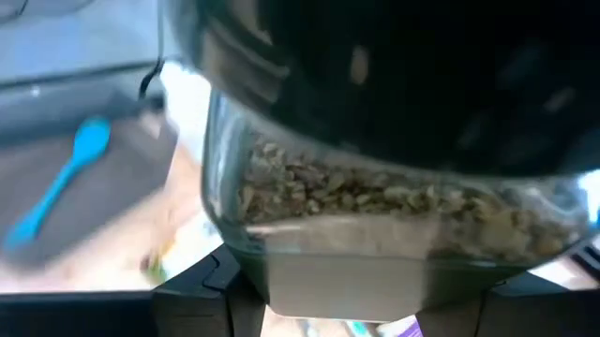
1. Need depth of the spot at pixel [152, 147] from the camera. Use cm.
42.1 cm.
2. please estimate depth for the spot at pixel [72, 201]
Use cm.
33.8 cm.
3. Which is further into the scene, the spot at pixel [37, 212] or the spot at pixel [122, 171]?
The spot at pixel [122, 171].
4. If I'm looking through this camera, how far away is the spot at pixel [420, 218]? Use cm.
3.8 cm.
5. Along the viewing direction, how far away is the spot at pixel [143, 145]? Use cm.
41.8 cm.
